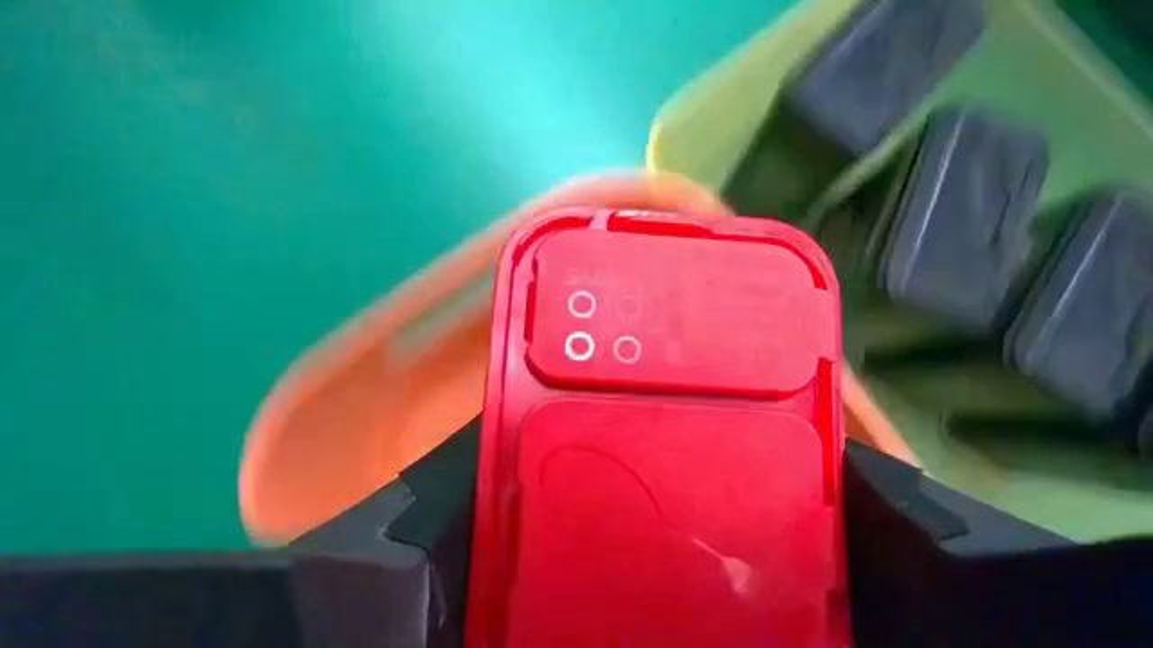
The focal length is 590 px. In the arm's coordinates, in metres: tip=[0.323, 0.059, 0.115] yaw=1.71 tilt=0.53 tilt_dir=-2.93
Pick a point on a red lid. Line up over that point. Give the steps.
Red lid: pixel (671, 449)
Spot straight below the gripper: (641, 425)
Error right in the picture ≈ 0.002 m
Error up in the picture ≈ -0.002 m
Picture right, in the arm's axes = (cos(yaw), sin(yaw)) = (cos(1.71), sin(1.71)) = (-0.139, 0.990)
Picture up, in the arm's axes = (-sin(yaw), cos(yaw)) = (-0.990, -0.139)
Move = error right * picture right + error up * picture up = 0.002 * (-0.139, 0.990) + (-0.002) * (-0.990, -0.139) = (0.002, 0.002) m
Goal = tip + move = (0.323, 0.059) + (0.002, 0.002) = (0.325, 0.061) m
Distance to move = sqrt(0.002^2 + 0.002^2) = 0.003 m
Lined up before moving (within 0.02 m)? 0.003 < 0.02, so yes
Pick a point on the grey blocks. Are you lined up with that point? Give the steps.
Grey blocks: pixel (966, 206)
Spot straight below the gripper: (641, 425)
Error right in the picture ≈ 0.086 m
Error up in the picture ≈ 0.056 m
Picture right, in the arm's axes = (cos(yaw), sin(yaw)) = (cos(1.71), sin(1.71)) = (-0.139, 0.990)
Picture up, in the arm's axes = (-sin(yaw), cos(yaw)) = (-0.990, -0.139)
Move = error right * picture right + error up * picture up = 0.086 * (-0.139, 0.990) + 0.056 * (-0.990, -0.139) = (-0.067, 0.077) m
Goal = tip + move = (0.323, 0.059) + (-0.067, 0.077) = (0.256, 0.136) m
Distance to move = sqrt((-0.067)^2 + 0.077^2) = 0.102 m
Lined up (within 0.02 m)? 0.102 >= 0.02, so no
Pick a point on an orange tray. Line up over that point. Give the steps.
Orange tray: pixel (361, 432)
Spot straight below the gripper: (641, 425)
Error right in the picture ≈ -0.090 m
Error up in the picture ≈ -0.003 m
Picture right, in the arm's axes = (cos(yaw), sin(yaw)) = (cos(1.71), sin(1.71)) = (-0.139, 0.990)
Picture up, in the arm's axes = (-sin(yaw), cos(yaw)) = (-0.990, -0.139)
Move = error right * picture right + error up * picture up = -0.090 * (-0.139, 0.990) + (-0.003) * (-0.990, -0.139) = (0.015, -0.089) m
Goal = tip + move = (0.323, 0.059) + (0.015, -0.089) = (0.338, -0.030) m
Distance to move = sqrt(0.015^2 + (-0.089)^2) = 0.090 m
Lined up before moving (within 0.02 m)? 0.090 >= 0.02, so no
